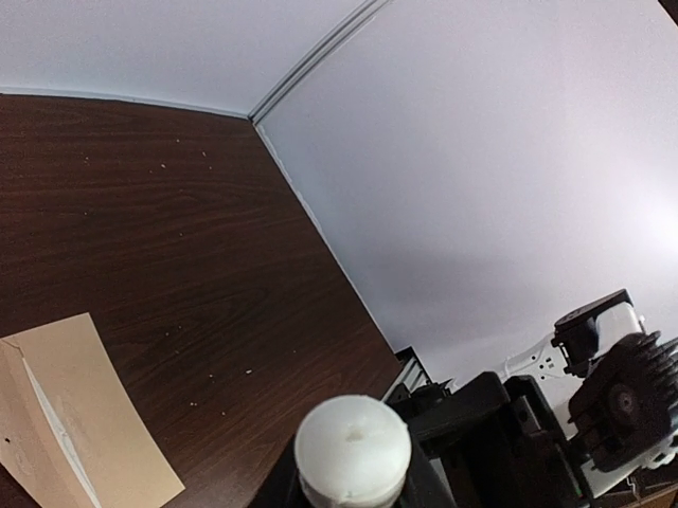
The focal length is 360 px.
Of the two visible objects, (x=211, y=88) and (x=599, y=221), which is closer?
(x=599, y=221)

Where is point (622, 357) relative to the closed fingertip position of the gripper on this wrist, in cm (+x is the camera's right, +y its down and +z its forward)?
(8.9, -2.3, -0.2)

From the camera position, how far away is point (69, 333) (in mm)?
293

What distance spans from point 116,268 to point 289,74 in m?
0.645

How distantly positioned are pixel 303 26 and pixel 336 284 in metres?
0.573

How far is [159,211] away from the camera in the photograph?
47.6 centimetres

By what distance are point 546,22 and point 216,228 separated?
0.764m

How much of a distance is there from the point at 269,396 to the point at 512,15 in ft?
2.775

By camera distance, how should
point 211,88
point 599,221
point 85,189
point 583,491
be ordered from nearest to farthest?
1. point 583,491
2. point 85,189
3. point 599,221
4. point 211,88

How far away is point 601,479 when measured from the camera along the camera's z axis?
124 mm

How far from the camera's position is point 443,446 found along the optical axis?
0.547ft

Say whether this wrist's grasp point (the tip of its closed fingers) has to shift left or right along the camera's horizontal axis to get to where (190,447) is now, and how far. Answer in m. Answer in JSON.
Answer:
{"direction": "left", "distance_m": 0.178}

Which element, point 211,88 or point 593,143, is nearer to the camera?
point 593,143

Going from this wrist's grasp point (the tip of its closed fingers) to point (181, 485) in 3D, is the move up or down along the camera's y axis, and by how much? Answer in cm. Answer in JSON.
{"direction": "down", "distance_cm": 18.2}

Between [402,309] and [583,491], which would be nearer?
[583,491]

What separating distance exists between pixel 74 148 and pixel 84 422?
1.228 feet

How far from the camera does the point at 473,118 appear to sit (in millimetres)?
660

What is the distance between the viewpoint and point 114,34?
0.402 metres

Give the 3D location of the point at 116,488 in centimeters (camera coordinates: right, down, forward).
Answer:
(-22.5, 21.6, 24.8)

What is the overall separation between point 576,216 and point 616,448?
646 millimetres

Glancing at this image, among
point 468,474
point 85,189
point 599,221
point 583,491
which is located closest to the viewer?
point 583,491

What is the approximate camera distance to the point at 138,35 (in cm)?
43.6

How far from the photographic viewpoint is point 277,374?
49.5cm

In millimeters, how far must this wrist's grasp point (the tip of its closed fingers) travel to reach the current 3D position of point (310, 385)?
465

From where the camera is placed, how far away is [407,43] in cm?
68.1

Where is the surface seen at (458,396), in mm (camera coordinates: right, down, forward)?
(49, 59, 147)

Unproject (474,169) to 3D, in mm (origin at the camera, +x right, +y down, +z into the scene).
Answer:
(257, -194, 681)
